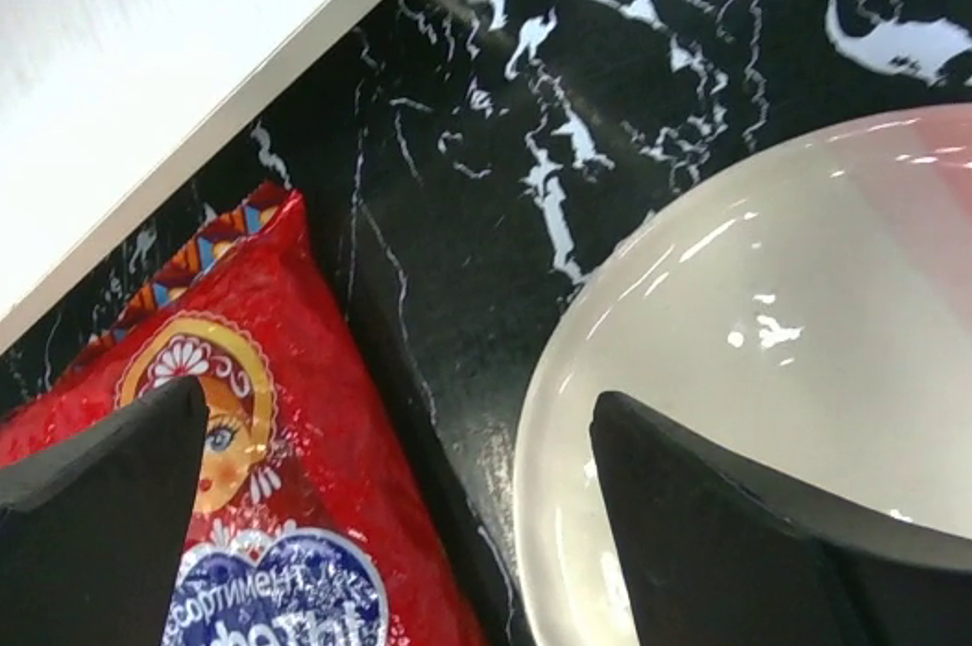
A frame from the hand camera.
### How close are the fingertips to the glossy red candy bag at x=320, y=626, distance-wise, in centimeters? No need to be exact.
Roughly 11 centimeters.

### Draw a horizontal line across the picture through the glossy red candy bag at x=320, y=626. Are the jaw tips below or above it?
Above.

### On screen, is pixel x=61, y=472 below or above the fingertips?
Below.

